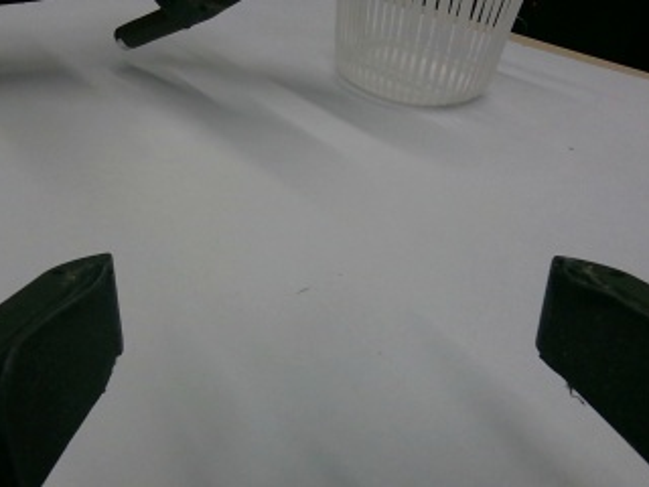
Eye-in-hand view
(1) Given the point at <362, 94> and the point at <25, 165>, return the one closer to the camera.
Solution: point at <25, 165>
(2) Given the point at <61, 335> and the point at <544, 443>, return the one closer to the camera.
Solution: point at <61, 335>
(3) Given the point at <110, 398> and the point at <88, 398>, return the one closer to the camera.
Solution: point at <88, 398>
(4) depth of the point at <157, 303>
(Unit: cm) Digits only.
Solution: 17.6
